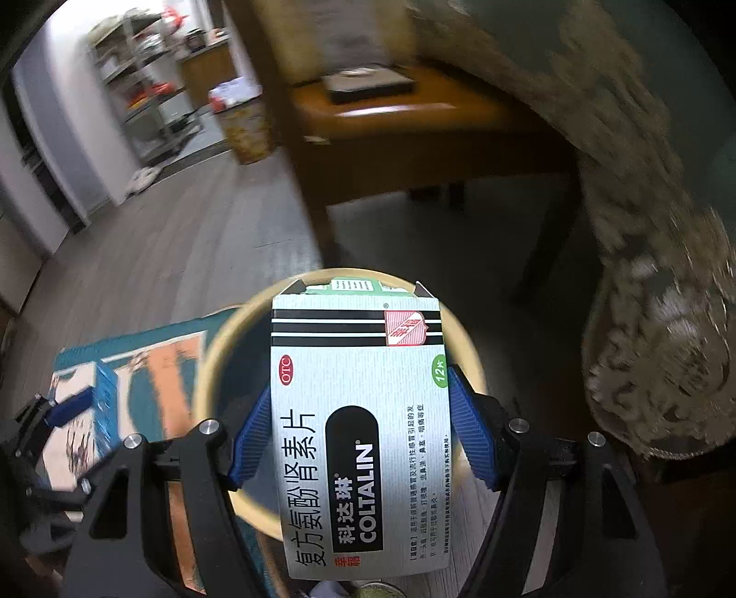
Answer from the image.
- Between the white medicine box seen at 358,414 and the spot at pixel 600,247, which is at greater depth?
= spot at pixel 600,247
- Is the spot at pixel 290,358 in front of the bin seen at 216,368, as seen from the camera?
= yes
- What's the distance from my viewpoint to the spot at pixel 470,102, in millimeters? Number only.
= 179
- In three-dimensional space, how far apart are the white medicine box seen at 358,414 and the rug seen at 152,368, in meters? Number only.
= 0.335
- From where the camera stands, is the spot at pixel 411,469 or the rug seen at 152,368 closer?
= spot at pixel 411,469
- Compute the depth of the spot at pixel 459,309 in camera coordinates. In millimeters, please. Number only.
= 550
